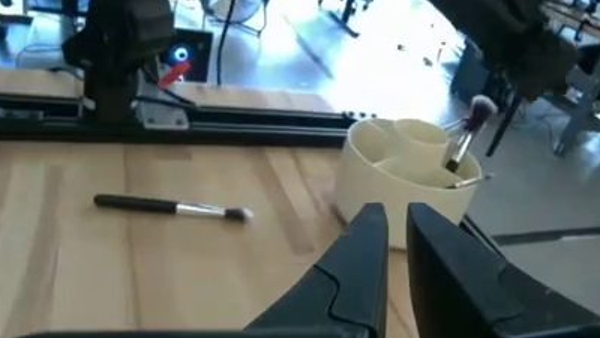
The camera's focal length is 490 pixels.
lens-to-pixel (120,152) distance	56.2 centimeters
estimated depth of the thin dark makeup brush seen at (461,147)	51.5 centimeters
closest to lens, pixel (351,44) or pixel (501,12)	Pixel (501,12)
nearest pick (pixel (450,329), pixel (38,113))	Pixel (450,329)
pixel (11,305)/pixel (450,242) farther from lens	Pixel (11,305)
